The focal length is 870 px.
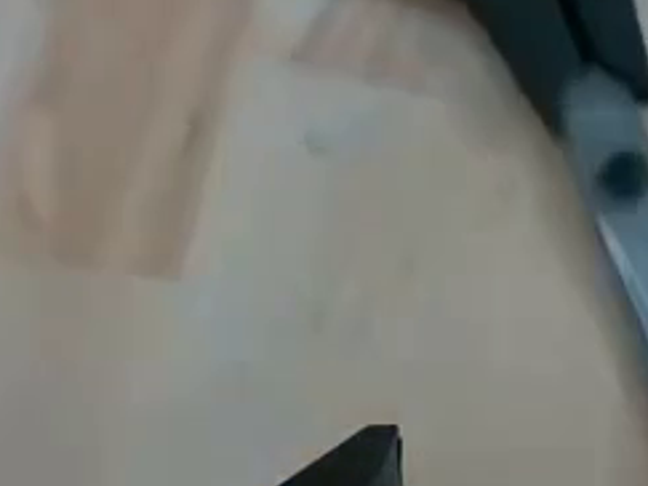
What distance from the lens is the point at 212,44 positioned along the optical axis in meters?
0.195

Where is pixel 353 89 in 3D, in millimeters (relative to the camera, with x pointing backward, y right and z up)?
(-188, 7, 32)

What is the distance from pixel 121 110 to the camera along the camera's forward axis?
19.2 centimetres

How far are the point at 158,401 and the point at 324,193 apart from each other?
2.02 inches

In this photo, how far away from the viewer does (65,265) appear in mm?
181

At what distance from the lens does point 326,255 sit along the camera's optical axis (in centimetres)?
17.6

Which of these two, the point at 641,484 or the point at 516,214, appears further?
the point at 516,214

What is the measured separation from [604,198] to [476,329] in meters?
0.037

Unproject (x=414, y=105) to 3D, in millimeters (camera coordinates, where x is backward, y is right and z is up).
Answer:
(-185, 19, 28)

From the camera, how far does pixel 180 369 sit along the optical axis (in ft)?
0.562

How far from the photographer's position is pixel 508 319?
0.167 m

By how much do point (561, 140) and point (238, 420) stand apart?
0.277 ft

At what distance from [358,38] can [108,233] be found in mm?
65

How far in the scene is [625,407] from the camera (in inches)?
6.21

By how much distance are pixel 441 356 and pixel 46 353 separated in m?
0.074

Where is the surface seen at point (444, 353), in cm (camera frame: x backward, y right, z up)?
(-16.6, 2.3, -2.1)

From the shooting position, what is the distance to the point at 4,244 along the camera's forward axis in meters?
0.184

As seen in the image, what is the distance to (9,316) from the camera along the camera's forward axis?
0.179m

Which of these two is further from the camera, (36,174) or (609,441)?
(36,174)

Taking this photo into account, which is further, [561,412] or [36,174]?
[36,174]
